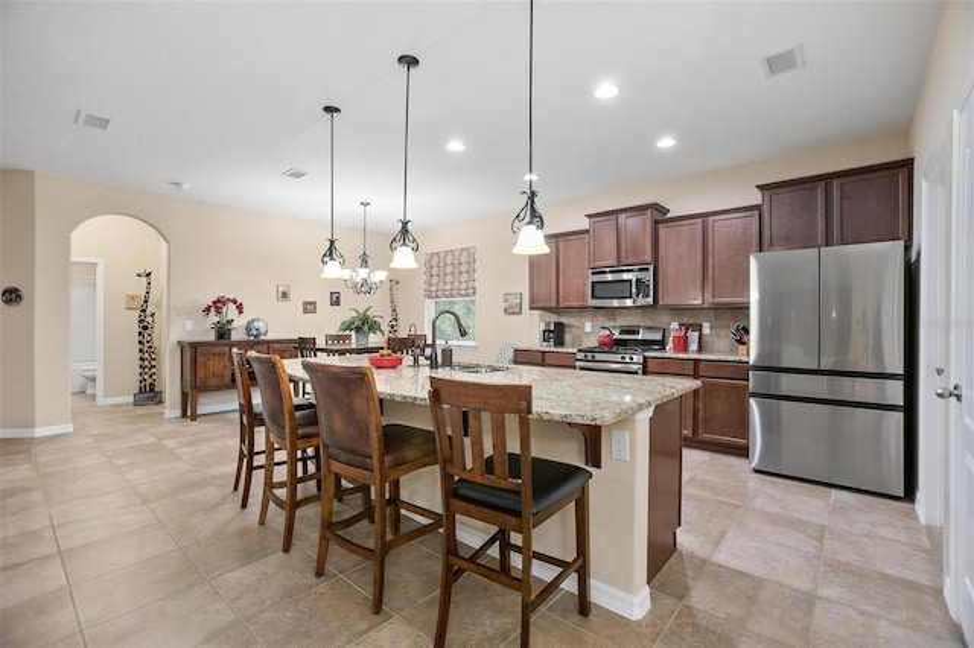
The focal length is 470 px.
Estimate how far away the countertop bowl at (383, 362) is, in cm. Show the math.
Edge pixels: (368, 361), (402, 360)
Real span ~ 22.9 cm
Span in the image = sqrt((402 - 368)**2 + (361 - 360)**2) = 34 px
Depth = focal length * real span / span in the image = 470 * 22.9 / 34 = 316.6 cm
